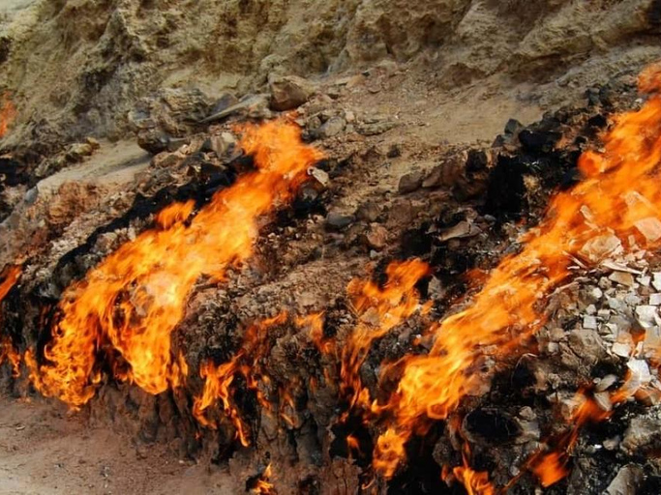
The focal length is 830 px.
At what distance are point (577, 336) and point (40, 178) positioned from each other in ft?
36.0

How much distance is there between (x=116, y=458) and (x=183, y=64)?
8301mm

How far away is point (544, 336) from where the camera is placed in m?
6.35

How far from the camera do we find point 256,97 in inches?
502

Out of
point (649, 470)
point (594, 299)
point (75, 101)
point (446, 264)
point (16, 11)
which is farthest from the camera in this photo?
point (16, 11)

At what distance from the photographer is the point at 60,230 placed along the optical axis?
12.1m

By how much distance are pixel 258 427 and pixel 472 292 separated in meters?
2.41

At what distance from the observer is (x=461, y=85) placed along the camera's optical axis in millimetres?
11159

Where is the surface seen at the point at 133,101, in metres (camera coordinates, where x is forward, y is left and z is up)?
(15.08, 3.56, 2.63)

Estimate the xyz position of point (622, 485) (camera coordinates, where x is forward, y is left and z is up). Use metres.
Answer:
(5.44, -1.91, -1.56)

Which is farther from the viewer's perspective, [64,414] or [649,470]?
[64,414]

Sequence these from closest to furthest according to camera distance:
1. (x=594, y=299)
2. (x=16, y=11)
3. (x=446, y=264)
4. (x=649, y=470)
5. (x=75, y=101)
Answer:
(x=649, y=470), (x=594, y=299), (x=446, y=264), (x=75, y=101), (x=16, y=11)

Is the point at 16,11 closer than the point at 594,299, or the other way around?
the point at 594,299

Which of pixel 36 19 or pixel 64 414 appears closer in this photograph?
pixel 64 414

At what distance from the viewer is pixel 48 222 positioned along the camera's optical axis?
40.3 feet

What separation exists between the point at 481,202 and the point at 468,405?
252 centimetres

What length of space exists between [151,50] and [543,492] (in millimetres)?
11828

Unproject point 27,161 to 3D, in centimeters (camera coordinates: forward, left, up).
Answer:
(1584, 573, 162)

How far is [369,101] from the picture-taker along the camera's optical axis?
11533mm

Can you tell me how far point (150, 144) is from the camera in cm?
1288

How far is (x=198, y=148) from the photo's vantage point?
11.8 meters

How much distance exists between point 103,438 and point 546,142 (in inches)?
224

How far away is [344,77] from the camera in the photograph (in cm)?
1236
